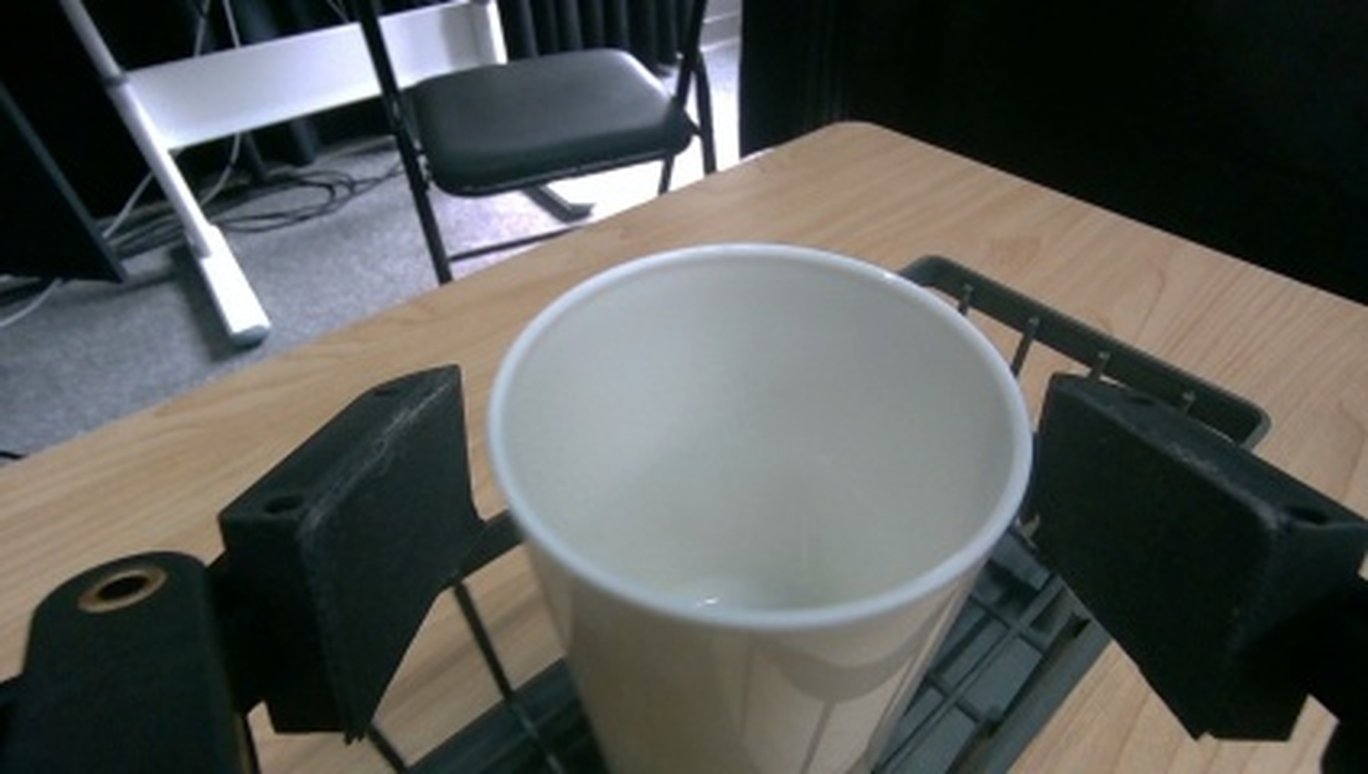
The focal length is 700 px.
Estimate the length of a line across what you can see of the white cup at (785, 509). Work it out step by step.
Actual span: about 5.8 cm
Endpoints: (514, 509), (1014, 509)
Span in pixels = 1014 - 514 = 500 px
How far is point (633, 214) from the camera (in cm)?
43.6
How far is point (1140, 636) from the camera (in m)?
0.08
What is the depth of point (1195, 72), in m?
1.01
